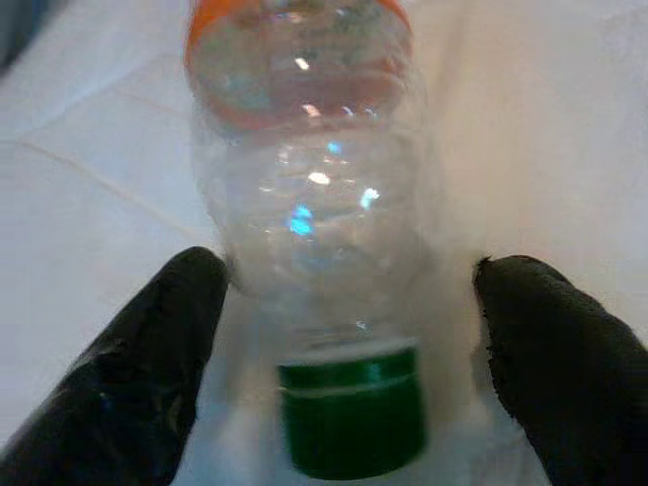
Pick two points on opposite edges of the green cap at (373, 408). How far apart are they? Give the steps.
Actual span ≈ 3.1 cm
Endpoints: (282, 421), (424, 402)
Span in pixels = √((424 - 282)² + (421 - 402)²) = 143 px
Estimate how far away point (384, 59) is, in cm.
9.3
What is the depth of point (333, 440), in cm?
8.0
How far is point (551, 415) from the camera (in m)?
0.07
